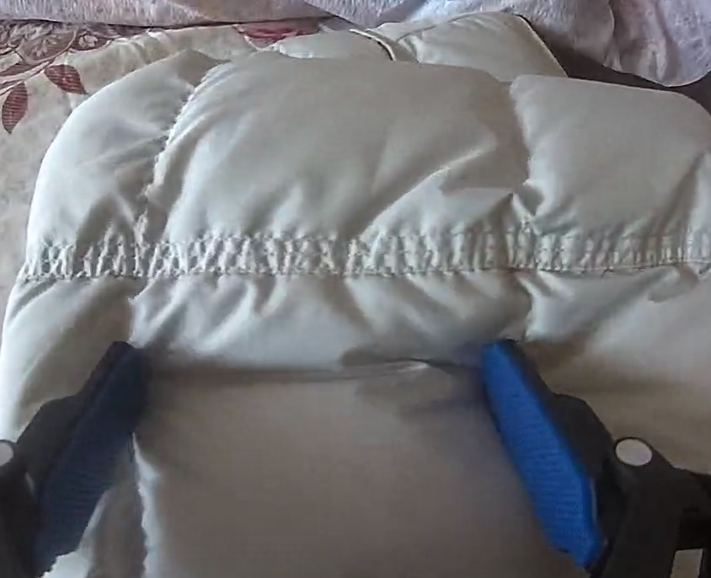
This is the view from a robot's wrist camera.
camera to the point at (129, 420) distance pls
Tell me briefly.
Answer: Around 4.2 inches.
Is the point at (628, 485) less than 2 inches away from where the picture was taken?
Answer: no
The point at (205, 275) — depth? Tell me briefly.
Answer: Estimated at 4.7 inches.
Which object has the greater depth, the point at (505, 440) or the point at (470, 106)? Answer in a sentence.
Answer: The point at (470, 106) is the farther one.
